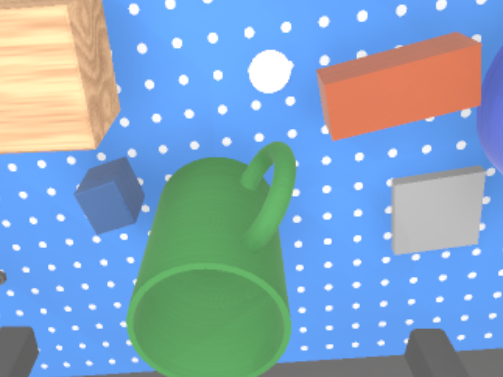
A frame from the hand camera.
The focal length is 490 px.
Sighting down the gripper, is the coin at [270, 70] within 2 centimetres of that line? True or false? False.
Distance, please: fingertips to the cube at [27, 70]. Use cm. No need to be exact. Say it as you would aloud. Fourteen centimetres.
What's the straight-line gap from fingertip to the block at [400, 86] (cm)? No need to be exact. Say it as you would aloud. Sixteen centimetres.
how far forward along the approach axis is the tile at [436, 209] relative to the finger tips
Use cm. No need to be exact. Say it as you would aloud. Sixteen centimetres.
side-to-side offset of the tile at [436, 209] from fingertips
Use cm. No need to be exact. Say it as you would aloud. Thirteen centimetres to the right.
